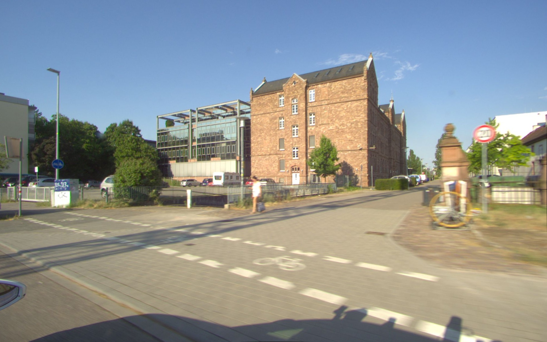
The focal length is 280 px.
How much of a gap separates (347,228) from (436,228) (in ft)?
8.35

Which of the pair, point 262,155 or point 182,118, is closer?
point 262,155

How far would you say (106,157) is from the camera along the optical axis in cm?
6720

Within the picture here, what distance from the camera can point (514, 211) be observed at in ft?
31.4

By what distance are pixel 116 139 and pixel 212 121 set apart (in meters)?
23.3

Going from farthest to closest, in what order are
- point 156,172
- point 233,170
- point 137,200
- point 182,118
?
point 182,118 → point 233,170 → point 156,172 → point 137,200

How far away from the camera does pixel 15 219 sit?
12.0 metres

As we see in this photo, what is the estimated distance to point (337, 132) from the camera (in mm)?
46096

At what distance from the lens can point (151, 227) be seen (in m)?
9.39

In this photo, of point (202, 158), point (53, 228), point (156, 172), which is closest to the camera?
point (53, 228)

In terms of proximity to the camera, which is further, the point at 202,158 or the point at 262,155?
the point at 202,158

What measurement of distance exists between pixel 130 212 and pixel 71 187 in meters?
5.71

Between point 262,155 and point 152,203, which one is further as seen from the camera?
point 262,155

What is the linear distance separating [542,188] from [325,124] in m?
37.5

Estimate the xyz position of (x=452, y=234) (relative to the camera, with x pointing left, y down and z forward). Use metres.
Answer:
(-4.88, 1.53, 7.63)

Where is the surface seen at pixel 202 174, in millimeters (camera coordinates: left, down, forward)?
(15627, -409, 61596)

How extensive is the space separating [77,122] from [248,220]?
217 ft

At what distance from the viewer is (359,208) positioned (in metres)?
14.2

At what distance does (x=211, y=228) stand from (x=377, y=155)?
46.2 meters

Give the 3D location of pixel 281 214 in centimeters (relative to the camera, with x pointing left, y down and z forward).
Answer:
(-34, 159, 1203)

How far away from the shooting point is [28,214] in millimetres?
13559

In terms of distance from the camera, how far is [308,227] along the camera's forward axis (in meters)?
8.74

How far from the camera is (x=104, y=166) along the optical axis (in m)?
65.3
